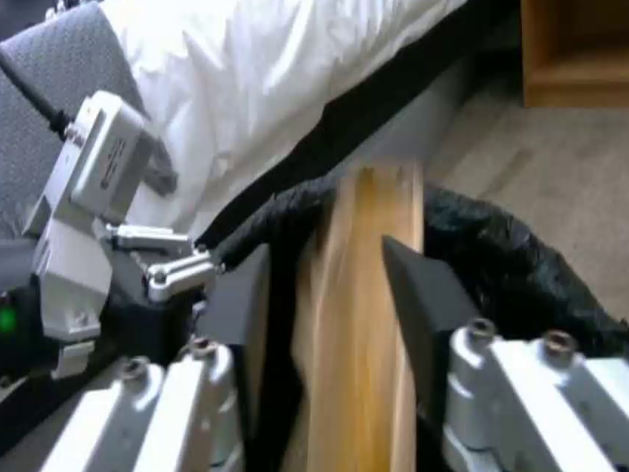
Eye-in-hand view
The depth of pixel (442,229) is 23.0 cm.
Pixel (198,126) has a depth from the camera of 53.1 cm.
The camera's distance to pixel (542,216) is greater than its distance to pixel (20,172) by 36.6 cm.
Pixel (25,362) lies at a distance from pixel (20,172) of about 36.0 cm.
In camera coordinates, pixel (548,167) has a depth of 88.8 cm.
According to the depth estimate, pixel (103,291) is 16.7 cm from the camera.
